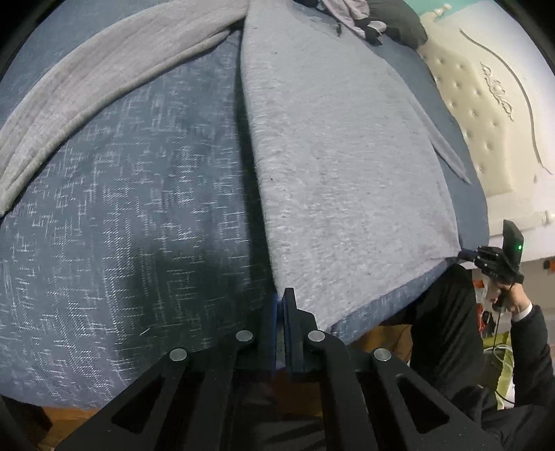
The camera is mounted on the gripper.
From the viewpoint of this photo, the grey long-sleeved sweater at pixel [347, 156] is 23.0 centimeters away.
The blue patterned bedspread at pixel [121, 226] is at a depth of 11.6 centimeters.
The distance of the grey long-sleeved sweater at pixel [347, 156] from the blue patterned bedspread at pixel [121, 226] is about 23.6 centimeters.
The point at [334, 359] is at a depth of 7.0 centimeters.
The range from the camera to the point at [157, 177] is 13.7 centimeters.
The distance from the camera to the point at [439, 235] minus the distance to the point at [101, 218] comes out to 22.1 centimeters.
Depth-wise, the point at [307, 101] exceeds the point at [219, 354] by 14.1 centimeters.
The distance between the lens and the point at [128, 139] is 12.6 centimeters.
